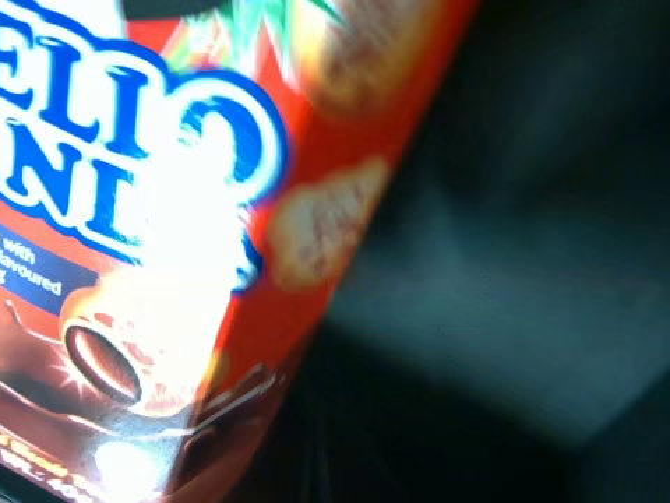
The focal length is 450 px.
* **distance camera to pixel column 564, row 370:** 14.1 cm
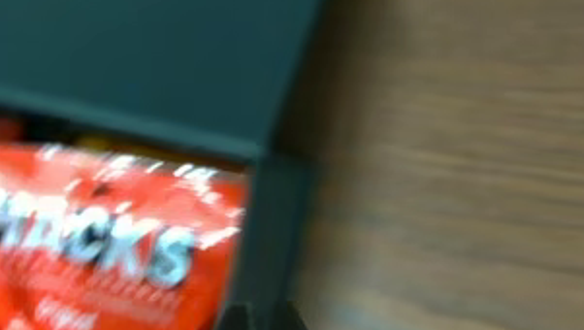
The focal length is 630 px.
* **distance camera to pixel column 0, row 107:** 24.8 cm
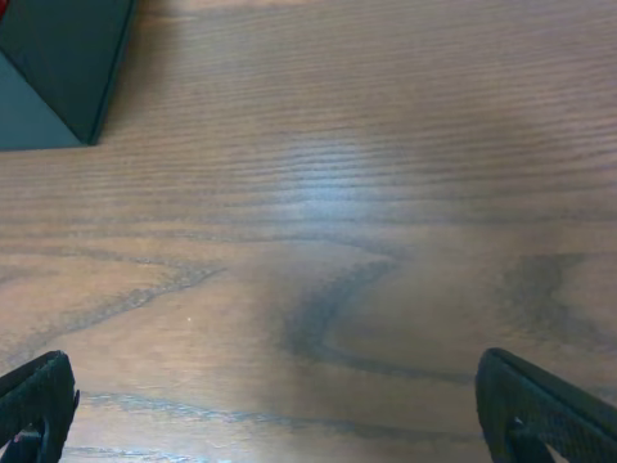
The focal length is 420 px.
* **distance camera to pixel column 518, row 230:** 19.5 cm
